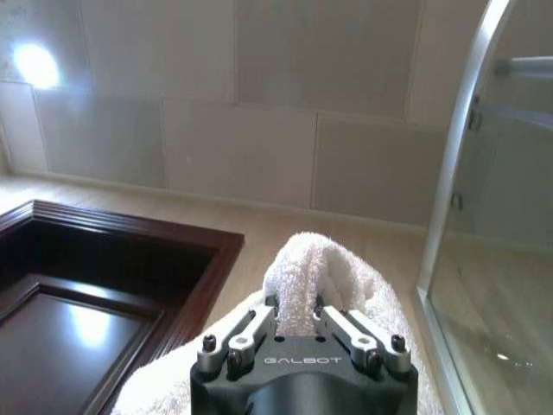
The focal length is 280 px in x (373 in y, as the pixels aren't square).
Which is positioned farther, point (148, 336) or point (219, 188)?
point (219, 188)

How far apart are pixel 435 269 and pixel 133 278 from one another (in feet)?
3.017

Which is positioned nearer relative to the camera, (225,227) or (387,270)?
(387,270)

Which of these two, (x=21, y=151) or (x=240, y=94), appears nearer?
(x=240, y=94)

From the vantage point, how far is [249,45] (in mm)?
982

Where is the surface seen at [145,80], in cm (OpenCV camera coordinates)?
(-51.4, -37.5, 109.1)

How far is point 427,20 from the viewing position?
86.2 centimetres

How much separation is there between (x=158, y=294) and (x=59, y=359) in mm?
272

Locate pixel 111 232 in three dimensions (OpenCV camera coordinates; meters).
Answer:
(-0.565, 0.057, 0.949)

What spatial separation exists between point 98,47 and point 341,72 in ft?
3.062

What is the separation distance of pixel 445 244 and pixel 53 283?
1.179 m

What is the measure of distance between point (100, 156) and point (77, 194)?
0.499 feet

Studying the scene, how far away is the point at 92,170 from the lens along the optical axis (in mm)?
1259

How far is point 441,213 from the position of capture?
26.70 inches

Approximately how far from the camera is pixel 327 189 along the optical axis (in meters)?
1.068

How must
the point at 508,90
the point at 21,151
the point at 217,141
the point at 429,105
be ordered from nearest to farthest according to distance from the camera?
the point at 508,90
the point at 429,105
the point at 217,141
the point at 21,151

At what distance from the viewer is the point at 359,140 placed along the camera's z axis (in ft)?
3.270

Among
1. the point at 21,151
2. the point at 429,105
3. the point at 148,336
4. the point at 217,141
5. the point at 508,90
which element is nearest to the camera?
the point at 508,90

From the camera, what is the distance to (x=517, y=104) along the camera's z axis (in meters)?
0.482

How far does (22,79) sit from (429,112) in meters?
1.624

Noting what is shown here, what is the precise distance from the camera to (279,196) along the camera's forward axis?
1.118 metres

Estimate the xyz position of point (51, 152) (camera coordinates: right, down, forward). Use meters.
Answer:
(-1.033, -0.194, 1.277)

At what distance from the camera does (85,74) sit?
1133mm
